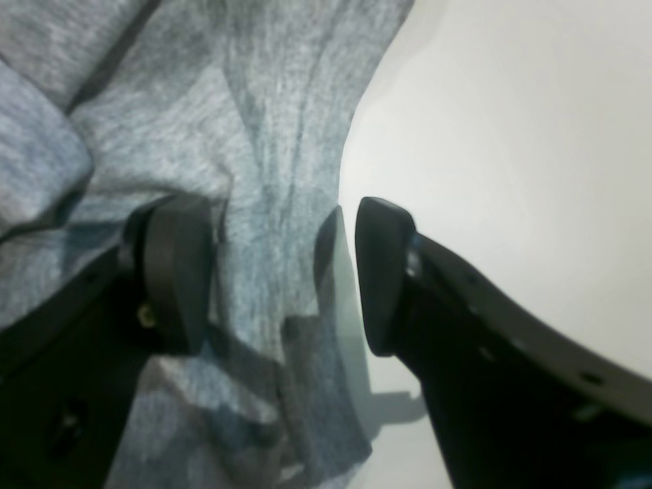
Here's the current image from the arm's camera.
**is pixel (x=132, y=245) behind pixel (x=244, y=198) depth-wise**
no

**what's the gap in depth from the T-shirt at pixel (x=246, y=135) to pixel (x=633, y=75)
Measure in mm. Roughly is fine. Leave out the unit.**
53

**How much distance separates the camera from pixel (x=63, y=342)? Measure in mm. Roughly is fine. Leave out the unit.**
59

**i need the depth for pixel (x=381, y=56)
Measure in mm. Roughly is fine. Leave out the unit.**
122

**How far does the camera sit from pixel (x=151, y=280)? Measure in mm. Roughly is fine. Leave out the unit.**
77

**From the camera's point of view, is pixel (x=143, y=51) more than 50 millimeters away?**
yes

